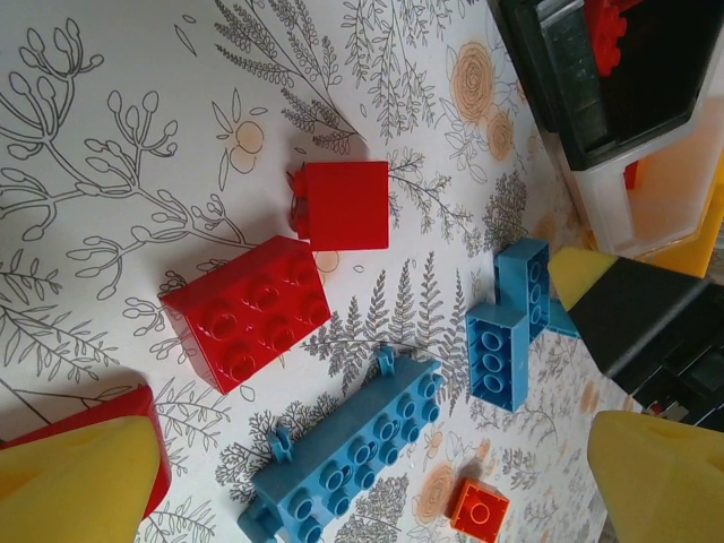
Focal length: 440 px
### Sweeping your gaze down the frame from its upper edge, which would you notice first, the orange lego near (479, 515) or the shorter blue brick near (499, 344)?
The shorter blue brick.

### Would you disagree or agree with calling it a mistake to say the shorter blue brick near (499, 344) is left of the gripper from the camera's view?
Agree.

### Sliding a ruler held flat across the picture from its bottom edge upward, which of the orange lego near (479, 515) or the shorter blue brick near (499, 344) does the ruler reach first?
The orange lego.

